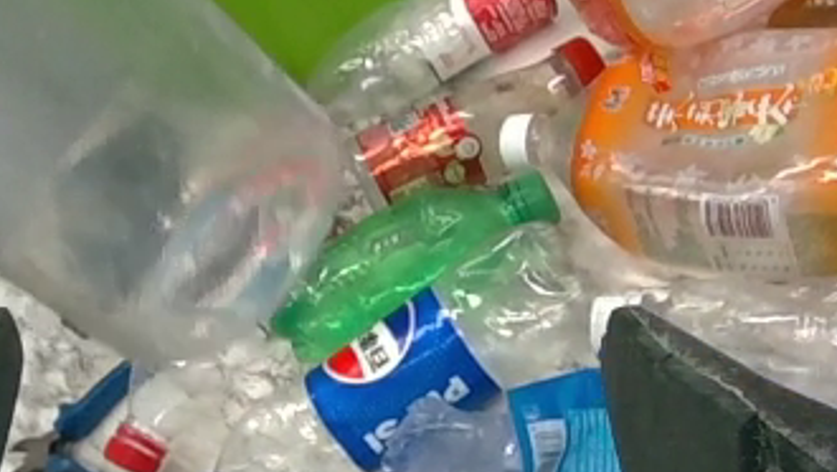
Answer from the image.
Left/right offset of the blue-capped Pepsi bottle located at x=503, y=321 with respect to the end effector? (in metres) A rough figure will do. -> right by 0.08 m
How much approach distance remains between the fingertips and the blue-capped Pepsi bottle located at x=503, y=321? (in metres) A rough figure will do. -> 0.17 m
